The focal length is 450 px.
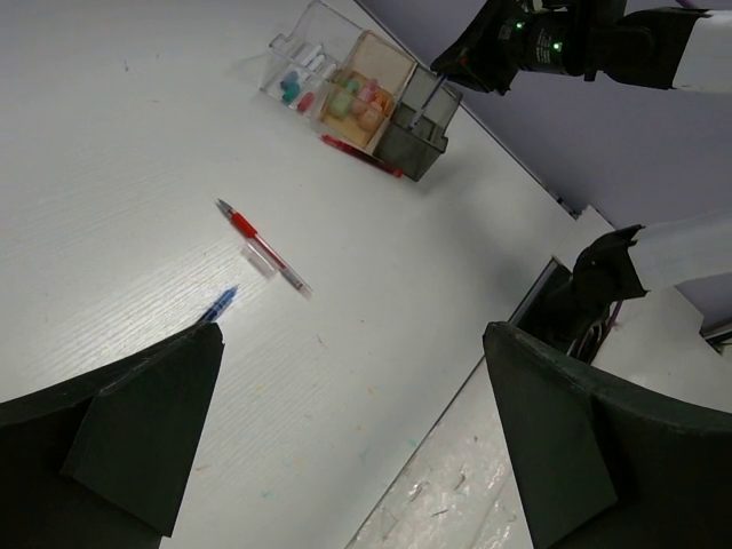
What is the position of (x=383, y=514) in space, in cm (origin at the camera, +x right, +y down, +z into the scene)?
(1.2, 19.6, 37.4)

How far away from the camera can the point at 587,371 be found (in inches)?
3.78

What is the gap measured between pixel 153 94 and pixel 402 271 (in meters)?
0.339

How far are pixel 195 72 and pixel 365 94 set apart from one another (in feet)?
0.727

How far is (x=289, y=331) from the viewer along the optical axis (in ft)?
1.384

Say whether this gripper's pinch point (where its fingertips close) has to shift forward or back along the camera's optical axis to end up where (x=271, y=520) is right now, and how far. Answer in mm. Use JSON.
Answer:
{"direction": "forward", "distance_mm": 188}

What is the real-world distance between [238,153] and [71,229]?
189mm

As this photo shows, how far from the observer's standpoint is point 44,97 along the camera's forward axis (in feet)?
1.407

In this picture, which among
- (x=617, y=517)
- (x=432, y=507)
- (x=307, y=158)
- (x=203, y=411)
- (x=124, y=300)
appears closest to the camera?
(x=617, y=517)

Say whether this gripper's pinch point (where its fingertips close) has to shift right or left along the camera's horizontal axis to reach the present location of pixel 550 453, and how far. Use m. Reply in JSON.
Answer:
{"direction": "right", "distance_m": 0.046}

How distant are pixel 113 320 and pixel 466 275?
1.276 ft

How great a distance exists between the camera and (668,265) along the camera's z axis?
1.457 ft

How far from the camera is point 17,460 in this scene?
6.6 centimetres

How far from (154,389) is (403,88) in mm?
605

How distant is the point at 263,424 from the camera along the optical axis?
370mm

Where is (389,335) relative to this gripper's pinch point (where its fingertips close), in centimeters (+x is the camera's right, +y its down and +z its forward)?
(2.7, 4.1, 31.9)

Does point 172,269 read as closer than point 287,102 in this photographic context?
Yes

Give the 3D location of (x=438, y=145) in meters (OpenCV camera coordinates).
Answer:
(0.089, -0.174, 0.575)

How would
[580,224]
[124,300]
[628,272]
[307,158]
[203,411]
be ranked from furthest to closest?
[580,224], [307,158], [628,272], [124,300], [203,411]

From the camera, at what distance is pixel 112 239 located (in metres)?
0.390

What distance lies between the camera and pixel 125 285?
37.6 cm

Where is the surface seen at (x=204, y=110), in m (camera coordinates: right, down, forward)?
(-0.189, -0.195, 0.509)

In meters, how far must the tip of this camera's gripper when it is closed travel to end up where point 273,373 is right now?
0.266

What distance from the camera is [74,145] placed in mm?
418

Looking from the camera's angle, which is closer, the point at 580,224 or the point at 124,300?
the point at 124,300

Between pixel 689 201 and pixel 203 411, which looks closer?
pixel 203 411

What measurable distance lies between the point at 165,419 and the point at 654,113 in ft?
2.536
